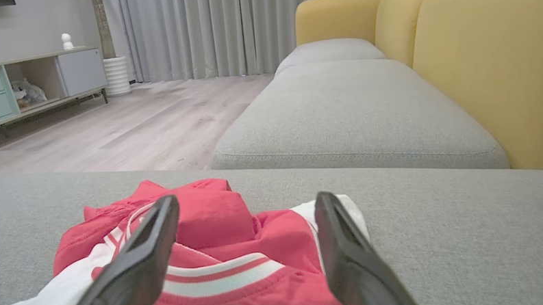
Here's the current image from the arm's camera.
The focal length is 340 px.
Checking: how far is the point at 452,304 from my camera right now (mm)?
233 millimeters, roughly.
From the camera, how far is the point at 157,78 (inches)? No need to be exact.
It's roughly 158 inches from the lens.
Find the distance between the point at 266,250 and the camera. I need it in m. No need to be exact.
Maybe 0.21 meters.
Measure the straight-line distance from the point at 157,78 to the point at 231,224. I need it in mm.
About 4129 millimeters, straight-line.
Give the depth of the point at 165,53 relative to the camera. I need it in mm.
3902 millimeters, roughly.
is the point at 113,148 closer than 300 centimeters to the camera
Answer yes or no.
Yes
